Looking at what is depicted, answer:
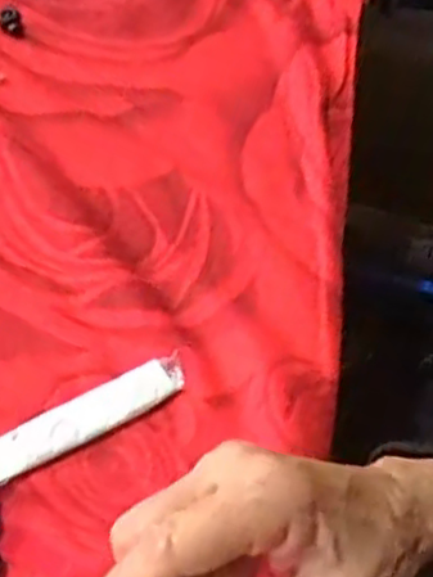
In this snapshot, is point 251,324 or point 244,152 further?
point 244,152

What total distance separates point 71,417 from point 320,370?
0.399 feet

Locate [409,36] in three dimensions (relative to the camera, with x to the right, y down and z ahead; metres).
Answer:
(0.231, -0.304, 1.091)

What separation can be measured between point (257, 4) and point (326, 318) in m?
0.24

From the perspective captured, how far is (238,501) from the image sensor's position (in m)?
0.28

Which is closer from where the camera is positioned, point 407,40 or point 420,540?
point 420,540

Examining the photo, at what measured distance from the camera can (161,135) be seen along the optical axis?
1.699ft

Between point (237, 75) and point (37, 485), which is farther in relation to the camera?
point (237, 75)

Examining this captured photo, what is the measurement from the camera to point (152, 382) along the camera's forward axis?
0.41 m

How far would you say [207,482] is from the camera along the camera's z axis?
291 mm

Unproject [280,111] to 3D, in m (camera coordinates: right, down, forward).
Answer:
(0.037, -0.105, 0.525)

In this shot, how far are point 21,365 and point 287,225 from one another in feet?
0.54

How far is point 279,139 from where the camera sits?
515 mm

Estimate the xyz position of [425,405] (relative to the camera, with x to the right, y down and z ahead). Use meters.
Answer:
(0.181, 0.103, 0.779)

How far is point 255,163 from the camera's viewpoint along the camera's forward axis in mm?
506

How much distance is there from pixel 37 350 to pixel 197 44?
242 mm

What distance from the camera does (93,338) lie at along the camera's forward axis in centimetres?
42.3

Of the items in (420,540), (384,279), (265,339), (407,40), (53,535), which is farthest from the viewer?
(407,40)

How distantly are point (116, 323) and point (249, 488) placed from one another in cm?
16.7

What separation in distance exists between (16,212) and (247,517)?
9.73 inches

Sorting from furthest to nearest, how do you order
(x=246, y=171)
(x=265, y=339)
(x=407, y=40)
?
1. (x=407, y=40)
2. (x=246, y=171)
3. (x=265, y=339)

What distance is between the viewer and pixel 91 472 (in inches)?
15.02

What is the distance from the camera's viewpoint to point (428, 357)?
0.79 metres
